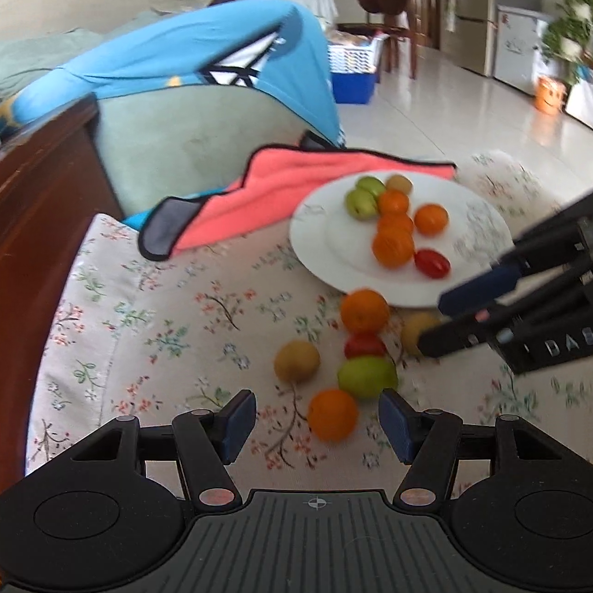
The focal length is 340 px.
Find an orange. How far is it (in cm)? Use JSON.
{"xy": [334, 410], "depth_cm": 18.2}
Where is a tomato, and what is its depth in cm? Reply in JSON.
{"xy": [433, 264], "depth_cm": 25.3}
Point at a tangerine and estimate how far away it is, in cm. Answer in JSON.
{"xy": [431, 217], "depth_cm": 28.2}
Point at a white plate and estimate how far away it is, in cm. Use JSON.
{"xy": [331, 241], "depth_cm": 30.1}
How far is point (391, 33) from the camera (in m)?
1.63
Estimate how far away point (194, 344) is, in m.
0.25
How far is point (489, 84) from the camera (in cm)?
203.0
